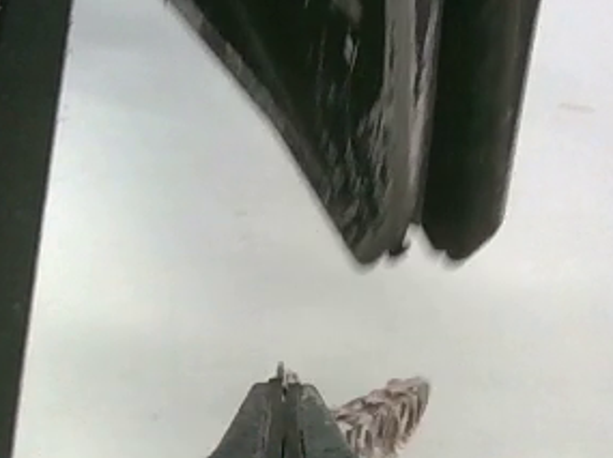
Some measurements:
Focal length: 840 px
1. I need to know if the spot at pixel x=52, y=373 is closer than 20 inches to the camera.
Yes.
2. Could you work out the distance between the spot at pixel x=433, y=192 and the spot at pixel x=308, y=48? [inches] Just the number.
1.2
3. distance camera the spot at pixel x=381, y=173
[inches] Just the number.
5.1
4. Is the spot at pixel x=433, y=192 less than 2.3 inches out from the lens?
No.
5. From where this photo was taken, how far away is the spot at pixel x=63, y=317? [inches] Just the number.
14.8
